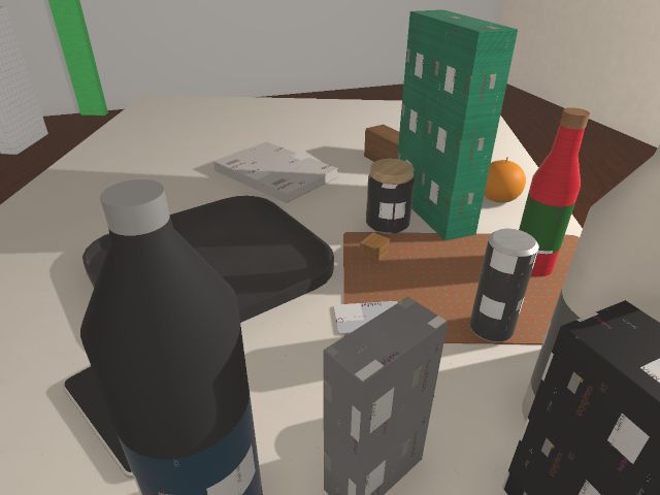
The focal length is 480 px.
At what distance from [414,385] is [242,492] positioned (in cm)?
14.7

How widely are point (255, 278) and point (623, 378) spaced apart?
48.7 cm

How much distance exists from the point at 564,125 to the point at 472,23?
190mm

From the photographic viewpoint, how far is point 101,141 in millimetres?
1123

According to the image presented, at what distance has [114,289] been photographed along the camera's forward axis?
24.5 centimetres

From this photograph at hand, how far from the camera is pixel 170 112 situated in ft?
4.258

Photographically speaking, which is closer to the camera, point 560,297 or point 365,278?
point 560,297

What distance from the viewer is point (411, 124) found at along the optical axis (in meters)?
0.802

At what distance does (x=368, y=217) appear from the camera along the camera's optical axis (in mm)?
793

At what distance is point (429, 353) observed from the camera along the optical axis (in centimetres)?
36.4

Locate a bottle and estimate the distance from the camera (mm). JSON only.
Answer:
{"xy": [555, 192], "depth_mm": 624}

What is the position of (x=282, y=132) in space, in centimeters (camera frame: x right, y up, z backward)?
(-11.7, 28.1, -118.0)

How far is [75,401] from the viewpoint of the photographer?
50.3 cm

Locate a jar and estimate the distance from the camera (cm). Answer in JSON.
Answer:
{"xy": [390, 195], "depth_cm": 74.6}

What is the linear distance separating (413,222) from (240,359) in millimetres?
575

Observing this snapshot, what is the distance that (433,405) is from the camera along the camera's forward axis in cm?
51.1

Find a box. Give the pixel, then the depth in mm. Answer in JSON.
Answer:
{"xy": [380, 398], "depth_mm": 340}

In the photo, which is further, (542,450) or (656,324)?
(542,450)

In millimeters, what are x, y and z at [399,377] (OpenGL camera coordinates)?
(50, -94, -347)

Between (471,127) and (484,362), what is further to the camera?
(471,127)
